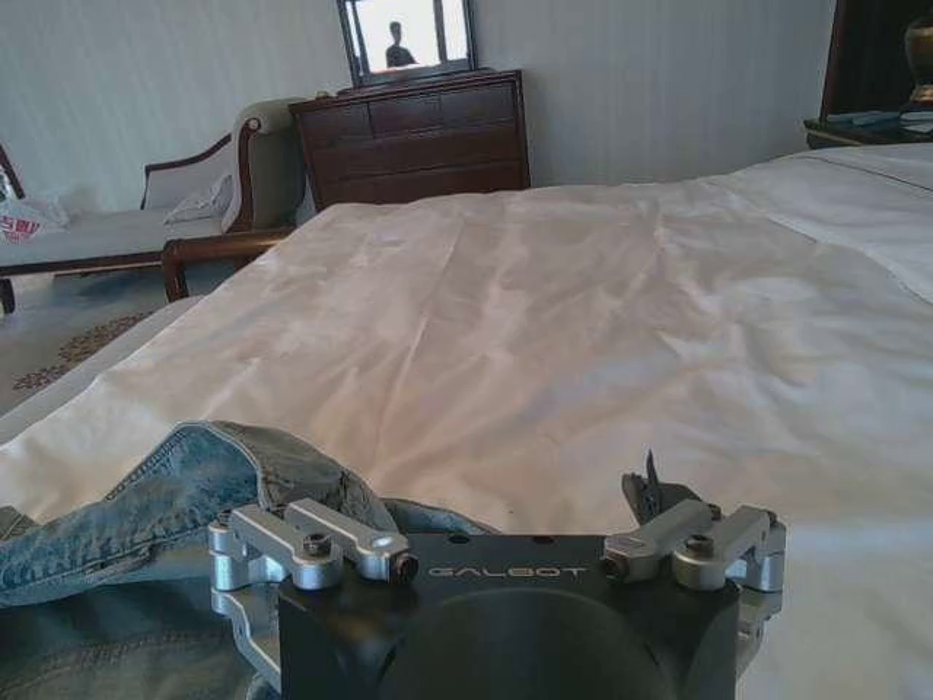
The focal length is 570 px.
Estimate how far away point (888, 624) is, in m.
0.327
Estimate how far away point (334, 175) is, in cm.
297.7
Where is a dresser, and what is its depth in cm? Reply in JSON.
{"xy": [406, 142], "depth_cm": 287.1}
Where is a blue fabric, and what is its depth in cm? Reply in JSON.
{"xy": [69, 630], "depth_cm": 37.9}
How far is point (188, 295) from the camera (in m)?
1.700
